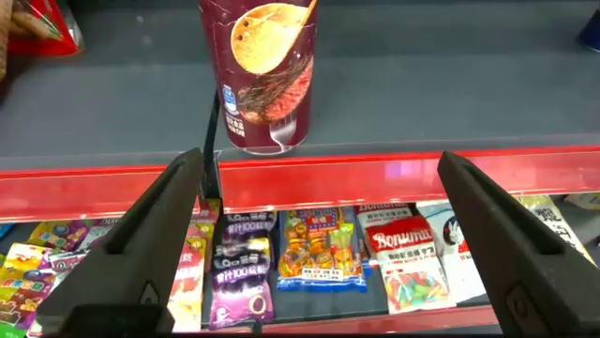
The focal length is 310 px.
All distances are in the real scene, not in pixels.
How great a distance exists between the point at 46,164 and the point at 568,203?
94.5cm

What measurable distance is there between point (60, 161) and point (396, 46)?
0.33 metres

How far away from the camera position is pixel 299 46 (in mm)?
164

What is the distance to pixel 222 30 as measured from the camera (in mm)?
155

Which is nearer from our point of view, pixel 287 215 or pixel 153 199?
pixel 153 199

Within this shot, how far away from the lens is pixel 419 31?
365 millimetres

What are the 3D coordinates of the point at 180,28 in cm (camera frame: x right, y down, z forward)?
(-13.3, -16.2, 33.9)

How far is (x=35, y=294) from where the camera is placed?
544 mm

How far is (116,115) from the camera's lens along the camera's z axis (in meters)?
0.24

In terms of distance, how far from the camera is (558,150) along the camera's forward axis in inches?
8.80

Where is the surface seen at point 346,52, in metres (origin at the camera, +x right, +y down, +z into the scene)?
(0.049, -0.128, 0.322)

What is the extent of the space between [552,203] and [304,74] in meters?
0.76

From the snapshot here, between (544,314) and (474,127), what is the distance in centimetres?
19.6

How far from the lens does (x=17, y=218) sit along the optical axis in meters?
0.21

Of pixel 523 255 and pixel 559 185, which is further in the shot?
pixel 559 185

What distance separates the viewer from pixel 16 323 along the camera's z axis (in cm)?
52.0

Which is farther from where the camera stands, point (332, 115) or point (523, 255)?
point (332, 115)

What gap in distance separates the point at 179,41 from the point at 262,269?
1.295ft

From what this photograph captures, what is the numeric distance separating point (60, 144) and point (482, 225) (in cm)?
26.2

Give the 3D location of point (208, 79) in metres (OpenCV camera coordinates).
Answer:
(-0.083, -0.086, 0.278)

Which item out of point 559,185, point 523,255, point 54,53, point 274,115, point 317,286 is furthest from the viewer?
point 317,286

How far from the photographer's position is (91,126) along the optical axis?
0.23 metres

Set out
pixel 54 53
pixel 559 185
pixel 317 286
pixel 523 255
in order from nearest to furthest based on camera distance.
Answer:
pixel 523 255, pixel 559 185, pixel 54 53, pixel 317 286
